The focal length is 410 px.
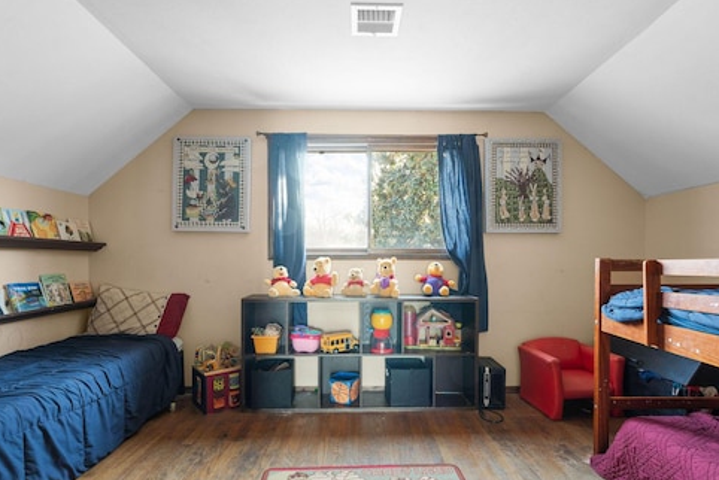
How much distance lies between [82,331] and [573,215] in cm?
426

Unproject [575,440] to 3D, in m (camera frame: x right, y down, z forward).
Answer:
(1.37, 1.28, 2.54)

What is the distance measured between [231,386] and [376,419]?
1.12 meters

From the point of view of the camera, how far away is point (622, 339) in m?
2.38

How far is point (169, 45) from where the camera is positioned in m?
2.55

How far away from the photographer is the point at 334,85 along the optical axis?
3.07 metres

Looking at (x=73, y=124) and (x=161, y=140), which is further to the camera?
(x=161, y=140)

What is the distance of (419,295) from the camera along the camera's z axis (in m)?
3.29

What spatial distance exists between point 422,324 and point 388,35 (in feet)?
6.64

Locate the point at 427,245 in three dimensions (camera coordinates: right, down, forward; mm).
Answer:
(584, 54, 3541)

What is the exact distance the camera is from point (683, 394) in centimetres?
260

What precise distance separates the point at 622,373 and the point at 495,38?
2.44 meters

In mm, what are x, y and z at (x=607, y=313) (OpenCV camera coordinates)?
(1383, 417, 2260)

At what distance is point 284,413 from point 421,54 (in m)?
2.65

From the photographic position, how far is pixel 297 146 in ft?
11.3

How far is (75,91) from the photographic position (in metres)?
2.58

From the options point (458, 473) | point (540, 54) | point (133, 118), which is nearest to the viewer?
point (458, 473)

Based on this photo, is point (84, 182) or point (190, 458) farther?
point (84, 182)

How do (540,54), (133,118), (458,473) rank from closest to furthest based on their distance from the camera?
1. (458,473)
2. (540,54)
3. (133,118)

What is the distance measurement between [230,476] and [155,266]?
78.0 inches

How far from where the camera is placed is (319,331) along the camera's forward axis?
3.19 meters

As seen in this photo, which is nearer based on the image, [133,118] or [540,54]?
[540,54]

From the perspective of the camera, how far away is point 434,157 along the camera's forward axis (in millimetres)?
3605
